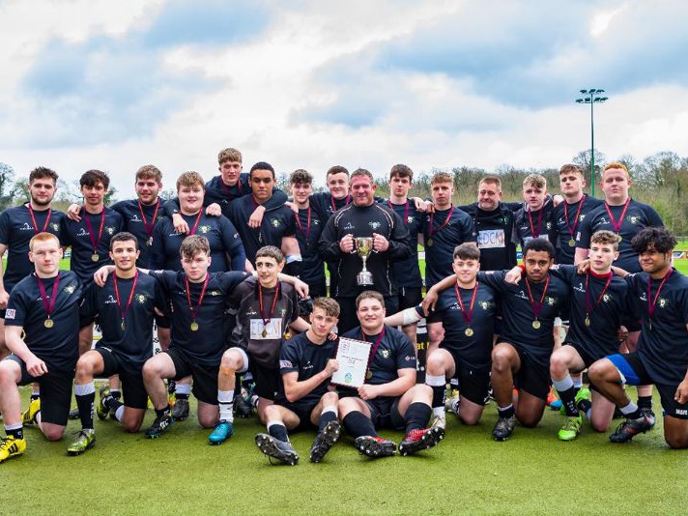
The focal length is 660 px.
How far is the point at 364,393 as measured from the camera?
15.7 ft

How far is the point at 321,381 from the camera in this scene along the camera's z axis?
478cm

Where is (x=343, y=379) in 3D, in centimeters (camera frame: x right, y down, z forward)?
(0, 90, 488)

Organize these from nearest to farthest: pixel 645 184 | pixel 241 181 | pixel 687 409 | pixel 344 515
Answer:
pixel 344 515, pixel 687 409, pixel 241 181, pixel 645 184

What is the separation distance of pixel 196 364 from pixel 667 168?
53907 mm

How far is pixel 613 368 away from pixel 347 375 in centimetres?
192

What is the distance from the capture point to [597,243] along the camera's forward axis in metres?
5.04

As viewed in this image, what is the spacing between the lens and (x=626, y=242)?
568cm

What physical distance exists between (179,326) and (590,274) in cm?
328

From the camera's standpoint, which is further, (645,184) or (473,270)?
(645,184)

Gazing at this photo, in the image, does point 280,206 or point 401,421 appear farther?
point 280,206

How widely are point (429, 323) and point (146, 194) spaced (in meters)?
2.80

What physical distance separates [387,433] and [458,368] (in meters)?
0.77

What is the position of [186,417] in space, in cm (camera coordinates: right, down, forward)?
(-133, 135, 561)

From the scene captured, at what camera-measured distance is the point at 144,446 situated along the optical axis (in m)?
4.81

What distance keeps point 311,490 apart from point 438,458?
1010 mm

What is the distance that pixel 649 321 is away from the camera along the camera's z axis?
15.5 feet

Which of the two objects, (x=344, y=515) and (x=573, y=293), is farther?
(x=573, y=293)

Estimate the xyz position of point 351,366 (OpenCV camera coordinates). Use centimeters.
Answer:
(5, 80, 488)

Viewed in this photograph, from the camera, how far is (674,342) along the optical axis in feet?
15.0

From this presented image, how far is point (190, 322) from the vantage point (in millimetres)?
5263

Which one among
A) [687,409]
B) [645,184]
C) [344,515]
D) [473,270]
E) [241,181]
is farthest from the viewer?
[645,184]

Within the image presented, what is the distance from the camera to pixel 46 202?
581cm
